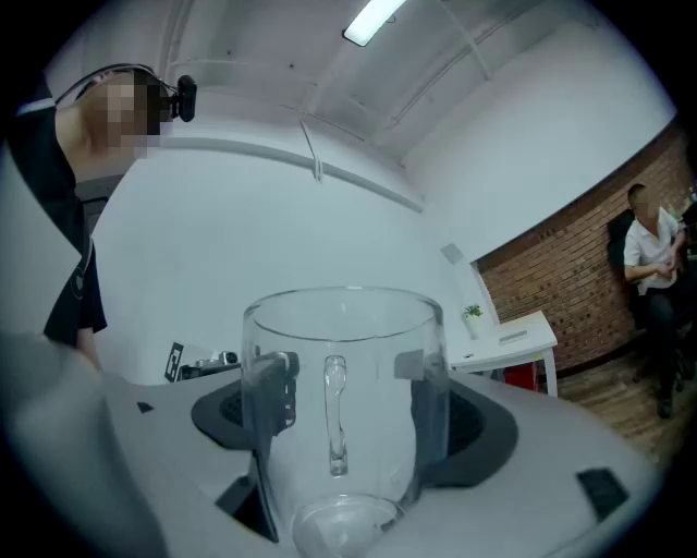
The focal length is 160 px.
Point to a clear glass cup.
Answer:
(342, 409)

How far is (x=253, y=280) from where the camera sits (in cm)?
47.4

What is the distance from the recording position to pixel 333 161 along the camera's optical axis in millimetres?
973

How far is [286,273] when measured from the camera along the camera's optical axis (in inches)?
21.67

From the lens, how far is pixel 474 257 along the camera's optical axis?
53.11 inches

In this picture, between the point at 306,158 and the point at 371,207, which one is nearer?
the point at 306,158

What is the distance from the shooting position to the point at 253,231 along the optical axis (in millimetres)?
541

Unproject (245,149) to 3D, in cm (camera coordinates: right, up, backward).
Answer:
(-56.0, 70.8, -66.0)

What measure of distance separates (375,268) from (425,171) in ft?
5.629

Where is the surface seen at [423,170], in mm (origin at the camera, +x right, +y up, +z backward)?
(905, 1347, -1691)

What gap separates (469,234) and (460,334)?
3.171ft

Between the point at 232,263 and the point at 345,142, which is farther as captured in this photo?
the point at 345,142

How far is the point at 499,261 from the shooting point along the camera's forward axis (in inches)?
49.23

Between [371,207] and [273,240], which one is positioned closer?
[273,240]

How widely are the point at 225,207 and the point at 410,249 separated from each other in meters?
1.084

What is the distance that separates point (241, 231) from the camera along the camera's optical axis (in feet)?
1.687

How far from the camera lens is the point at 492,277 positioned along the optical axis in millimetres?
1310

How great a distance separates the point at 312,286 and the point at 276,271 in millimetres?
135
